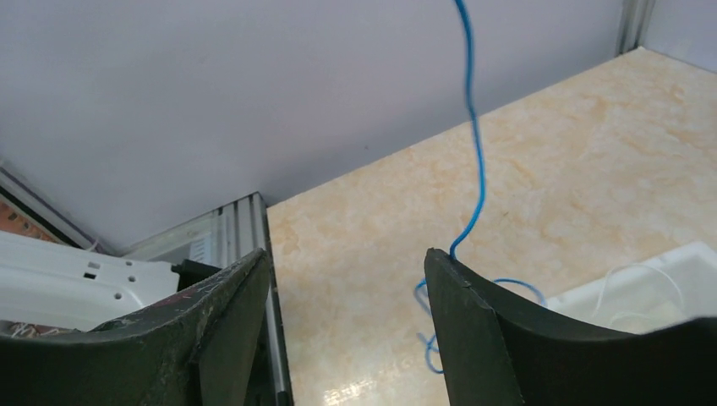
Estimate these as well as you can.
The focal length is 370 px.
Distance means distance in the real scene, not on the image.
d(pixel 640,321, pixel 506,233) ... 160 mm
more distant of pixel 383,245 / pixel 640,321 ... Pixel 383,245
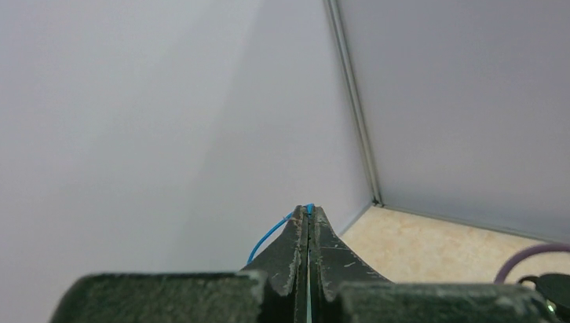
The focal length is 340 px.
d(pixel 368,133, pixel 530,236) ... 533 mm
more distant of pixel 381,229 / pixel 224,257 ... Pixel 381,229
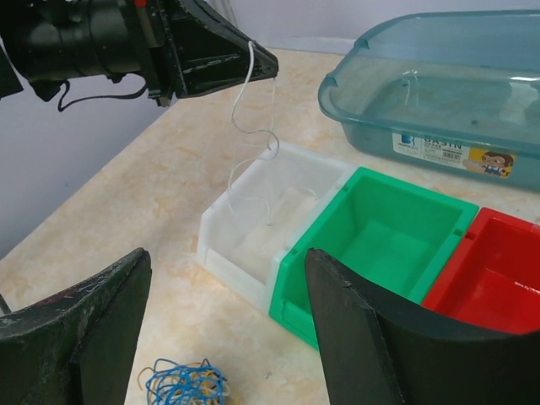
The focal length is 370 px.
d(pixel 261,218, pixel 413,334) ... 426 mm
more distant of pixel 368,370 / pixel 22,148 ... Pixel 22,148
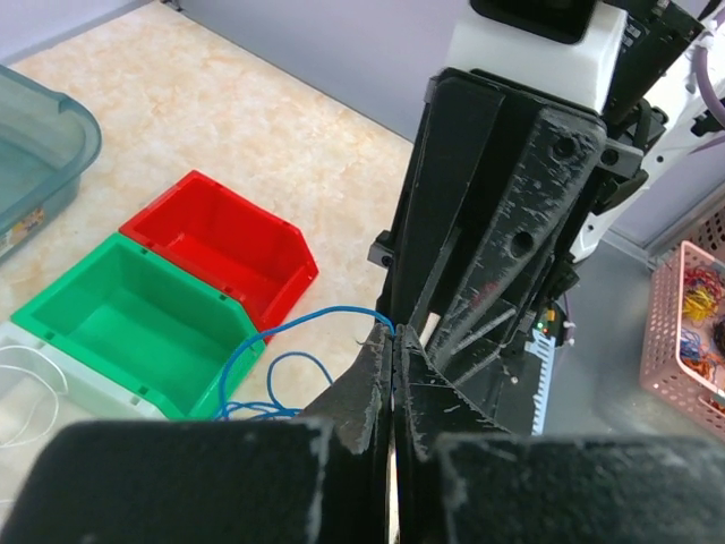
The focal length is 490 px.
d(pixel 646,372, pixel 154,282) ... 663 mm
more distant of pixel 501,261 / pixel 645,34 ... Pixel 645,34
